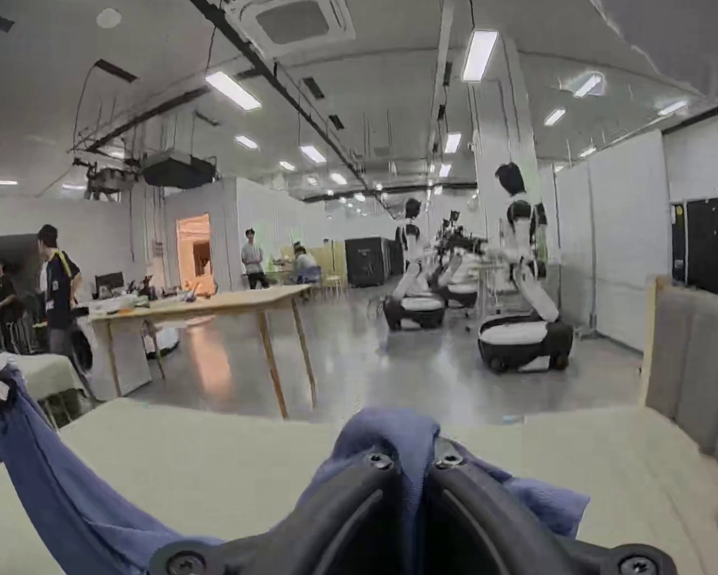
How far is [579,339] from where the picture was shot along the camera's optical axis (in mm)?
2418

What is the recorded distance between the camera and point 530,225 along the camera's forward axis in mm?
1837

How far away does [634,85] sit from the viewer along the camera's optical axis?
4319mm

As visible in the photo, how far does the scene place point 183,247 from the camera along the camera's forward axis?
23.660 feet

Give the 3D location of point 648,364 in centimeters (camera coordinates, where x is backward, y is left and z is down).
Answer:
(-58.8, -78.7, 20.5)

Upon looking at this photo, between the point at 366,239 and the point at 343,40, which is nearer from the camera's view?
the point at 343,40

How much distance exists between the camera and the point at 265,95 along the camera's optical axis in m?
6.339

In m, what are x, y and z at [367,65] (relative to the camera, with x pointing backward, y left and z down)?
(-5.689, 0.025, -4.745)

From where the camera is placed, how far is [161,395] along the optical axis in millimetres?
2312

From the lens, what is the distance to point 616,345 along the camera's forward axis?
2077 mm

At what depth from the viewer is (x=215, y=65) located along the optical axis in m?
4.511

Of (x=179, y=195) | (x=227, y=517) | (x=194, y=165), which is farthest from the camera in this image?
(x=179, y=195)

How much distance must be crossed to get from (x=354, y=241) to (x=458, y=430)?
25.078 feet

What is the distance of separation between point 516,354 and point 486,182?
13.669ft

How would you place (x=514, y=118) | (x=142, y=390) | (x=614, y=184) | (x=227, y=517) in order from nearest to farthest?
1. (x=227, y=517)
2. (x=614, y=184)
3. (x=142, y=390)
4. (x=514, y=118)

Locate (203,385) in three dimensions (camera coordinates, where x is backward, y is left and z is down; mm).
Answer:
(-2558, 1426, 839)

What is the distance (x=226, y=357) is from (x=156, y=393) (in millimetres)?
1080

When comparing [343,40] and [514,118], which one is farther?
[514,118]

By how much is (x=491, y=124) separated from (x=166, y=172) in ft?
21.660

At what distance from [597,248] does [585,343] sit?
909mm

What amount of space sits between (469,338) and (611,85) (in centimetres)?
719.3

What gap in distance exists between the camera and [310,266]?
20.666 ft

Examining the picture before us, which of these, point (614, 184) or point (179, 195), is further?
point (179, 195)
